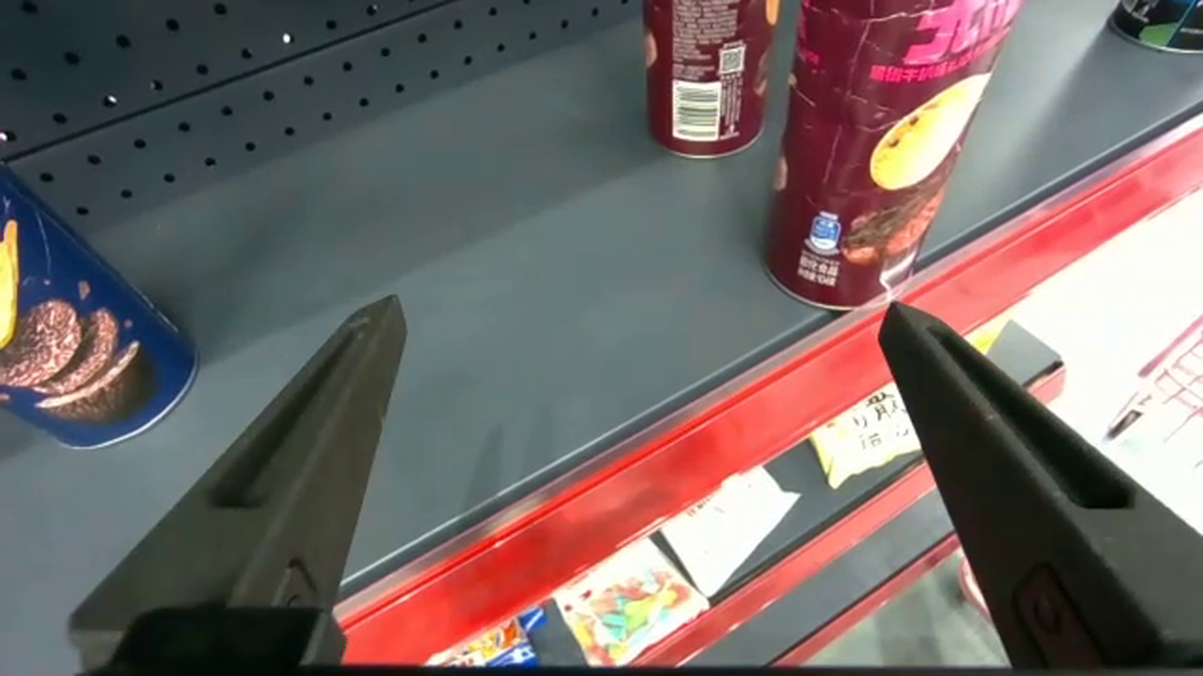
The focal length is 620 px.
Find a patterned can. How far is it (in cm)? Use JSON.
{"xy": [707, 36], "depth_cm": 27.9}
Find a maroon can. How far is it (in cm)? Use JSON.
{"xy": [895, 55], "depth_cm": 17.3}
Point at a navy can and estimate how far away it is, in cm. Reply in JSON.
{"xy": [98, 359], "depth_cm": 24.9}
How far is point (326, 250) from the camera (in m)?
0.337
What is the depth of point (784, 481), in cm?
65.8
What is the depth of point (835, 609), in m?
0.949
